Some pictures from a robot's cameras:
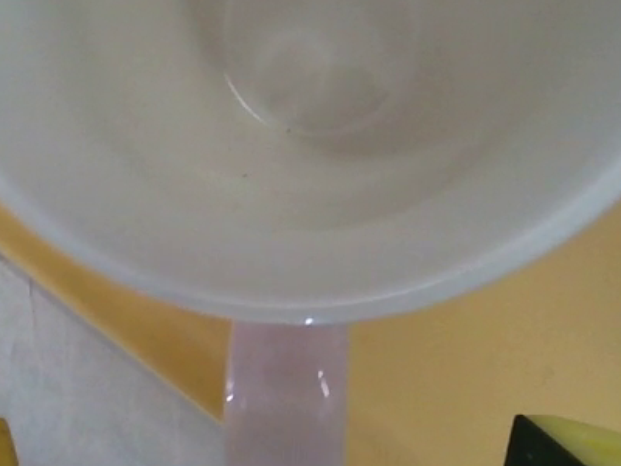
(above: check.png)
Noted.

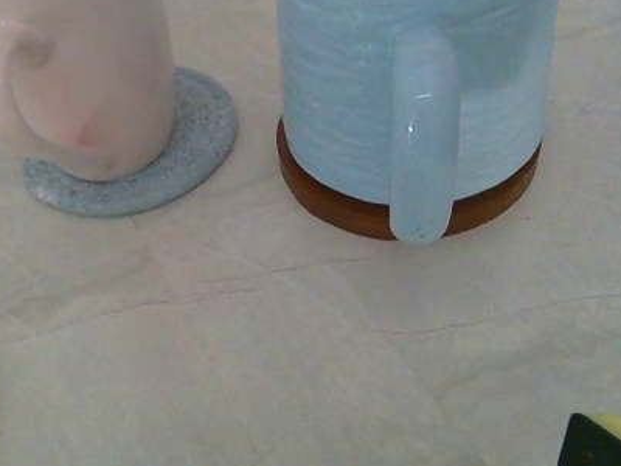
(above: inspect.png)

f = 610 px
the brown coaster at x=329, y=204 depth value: 23.7 centimetres
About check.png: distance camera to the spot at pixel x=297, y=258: 6.3 centimetres
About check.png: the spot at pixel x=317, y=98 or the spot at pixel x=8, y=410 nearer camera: the spot at pixel x=317, y=98
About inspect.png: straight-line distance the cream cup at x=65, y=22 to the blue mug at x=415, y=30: 11.1 centimetres
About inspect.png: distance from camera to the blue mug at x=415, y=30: 17.4 centimetres
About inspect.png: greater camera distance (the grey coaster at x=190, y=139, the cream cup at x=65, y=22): the grey coaster
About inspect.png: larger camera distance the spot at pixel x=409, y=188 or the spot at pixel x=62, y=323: the spot at pixel x=62, y=323
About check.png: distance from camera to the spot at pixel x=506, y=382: 15.7 centimetres
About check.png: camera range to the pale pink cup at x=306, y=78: 14.6 centimetres
